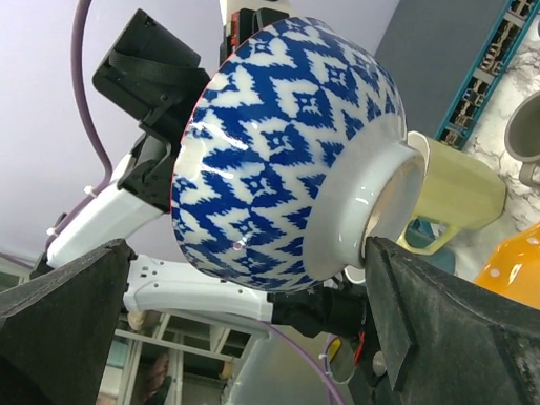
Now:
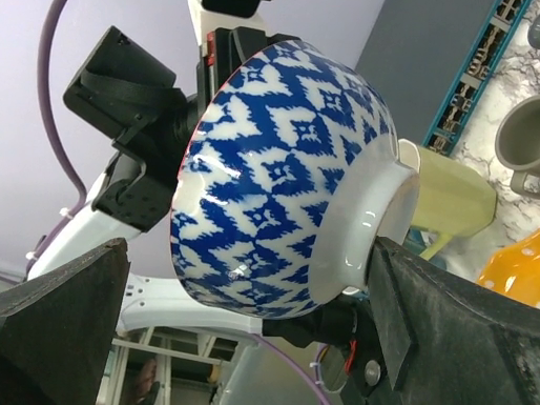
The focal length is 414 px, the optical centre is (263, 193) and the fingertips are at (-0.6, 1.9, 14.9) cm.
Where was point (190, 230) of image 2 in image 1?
[190, 195]
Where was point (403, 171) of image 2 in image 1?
[406, 151]
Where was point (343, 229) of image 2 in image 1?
[339, 204]
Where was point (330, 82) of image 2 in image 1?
[337, 58]
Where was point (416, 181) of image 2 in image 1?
[420, 163]
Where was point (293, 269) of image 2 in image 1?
[287, 240]
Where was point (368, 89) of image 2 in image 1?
[376, 68]
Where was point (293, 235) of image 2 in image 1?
[288, 205]
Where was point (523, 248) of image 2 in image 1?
[529, 237]
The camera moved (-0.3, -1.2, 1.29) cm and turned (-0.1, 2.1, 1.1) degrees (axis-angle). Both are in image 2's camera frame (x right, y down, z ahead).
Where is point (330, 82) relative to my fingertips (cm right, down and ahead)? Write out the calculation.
Same point in image 1: (337, 58)
Lens distortion: small
Without the rotation = (337, 58) rotated by (0.1, -2.1, -1.1) degrees = (319, 57)
Shift in y = 57 - 82 = -25 px
Pixels from centre = 57 - 193 = -136 px
Depth = (focal length * move down - pixels from centre * move ahead) / shift = (414 * (-1.2) - (-136) * 1.29) / (-25) = (-496.8 - (-175.44)) / (-25) = -321.36 / (-25) = 12.9 cm
Right of the camera = (x - centre x) * depth / focal length = (330 - 263) * 12.9 / 414 = 2.1 cm
Down from the camera = (y - centre y) * depth / focal length = (82 - 193) * 12.9 / 414 = -3.5 cm
Offset = (right, down, depth) - fingertips = (2.1, -3.5, 12.9) - (-0.6, 1.9, 14.9) = (2.7, -5.4, -2.0) cm
Between the fingers? no
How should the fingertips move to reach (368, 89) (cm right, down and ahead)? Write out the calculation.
Same point in image 1: (376, 68)
Lens distortion: small
Without the rotation = (376, 68) rotated by (0.1, -2.1, -1.1) degrees = (358, 66)
Shift in y = 66 - 89 = -23 px
Pixels from centre = 66 - 193 = -127 px
Depth = (focal length * move down - pixels from centre * move ahead) / shift = (414 * (-1.2) - (-127) * 1.29) / (-23) = (-496.8 - (-163.83)) / (-23) = -332.97 / (-23) = 14.5 cm
Right of the camera = (x - centre x) * depth / focal length = (368 - 263) * 14.5 / 414 = 3.7 cm
Down from the camera = (y - centre y) * depth / focal length = (89 - 193) * 14.5 / 414 = -3.6 cm
Offset = (right, down, depth) - fingertips = (3.7, -3.6, 14.5) - (-0.6, 1.9, 14.9) = (4.3, -5.5, -0.4) cm
Between the fingers? no
